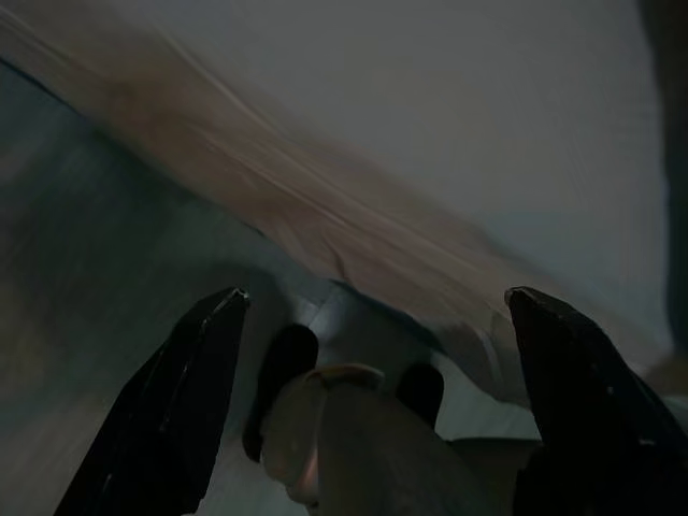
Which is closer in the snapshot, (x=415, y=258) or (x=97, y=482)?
(x=97, y=482)

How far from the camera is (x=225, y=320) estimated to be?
0.311ft

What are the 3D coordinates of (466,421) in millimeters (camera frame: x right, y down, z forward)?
(172, 241, 635)

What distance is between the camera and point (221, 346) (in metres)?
0.092

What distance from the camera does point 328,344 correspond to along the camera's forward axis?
1.996 ft

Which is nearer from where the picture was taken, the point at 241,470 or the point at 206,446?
the point at 206,446

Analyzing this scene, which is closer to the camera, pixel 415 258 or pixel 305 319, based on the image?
pixel 415 258

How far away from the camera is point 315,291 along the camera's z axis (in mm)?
609

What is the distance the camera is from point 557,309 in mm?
93

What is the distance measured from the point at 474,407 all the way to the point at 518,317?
590 millimetres

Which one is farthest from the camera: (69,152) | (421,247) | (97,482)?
(69,152)

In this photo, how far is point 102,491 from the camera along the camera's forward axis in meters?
0.061

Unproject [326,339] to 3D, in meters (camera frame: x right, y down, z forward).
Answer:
(-0.029, 0.115, 0.609)

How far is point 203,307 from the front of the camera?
93 mm

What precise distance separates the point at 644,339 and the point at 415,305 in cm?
11.6

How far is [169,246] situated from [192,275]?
4.9cm

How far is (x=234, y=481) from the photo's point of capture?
1.863 ft

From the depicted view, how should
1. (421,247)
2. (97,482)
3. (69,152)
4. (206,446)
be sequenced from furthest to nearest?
1. (69,152)
2. (421,247)
3. (206,446)
4. (97,482)

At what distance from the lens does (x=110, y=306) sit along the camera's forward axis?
55.7cm

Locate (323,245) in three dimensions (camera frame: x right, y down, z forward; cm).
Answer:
(-1.4, -0.6, 26.0)

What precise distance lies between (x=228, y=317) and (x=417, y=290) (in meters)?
0.171

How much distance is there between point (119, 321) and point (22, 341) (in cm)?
11.3
